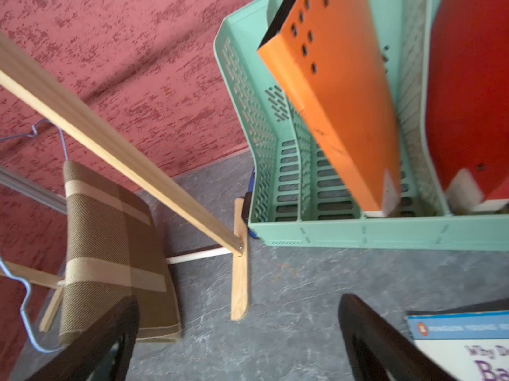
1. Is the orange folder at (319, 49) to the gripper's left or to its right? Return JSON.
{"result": "right"}
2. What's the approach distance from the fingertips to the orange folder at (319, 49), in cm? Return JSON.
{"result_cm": 13.5}
